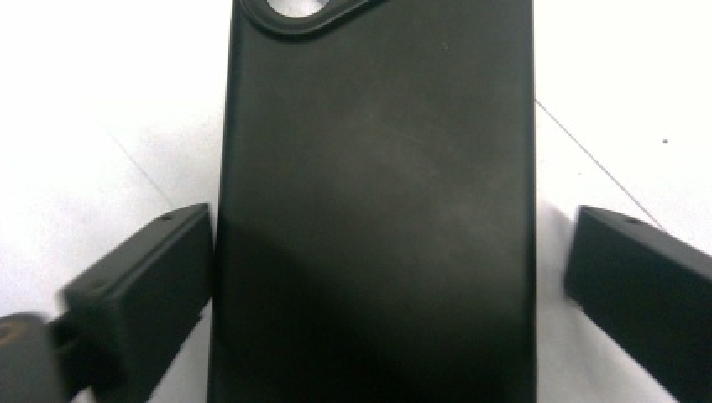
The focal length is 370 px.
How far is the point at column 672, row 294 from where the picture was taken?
61mm
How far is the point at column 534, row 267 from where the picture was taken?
79mm
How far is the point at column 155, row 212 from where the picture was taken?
98mm
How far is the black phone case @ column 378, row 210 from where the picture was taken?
80mm
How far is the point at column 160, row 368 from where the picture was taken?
65mm
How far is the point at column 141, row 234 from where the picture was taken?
71mm
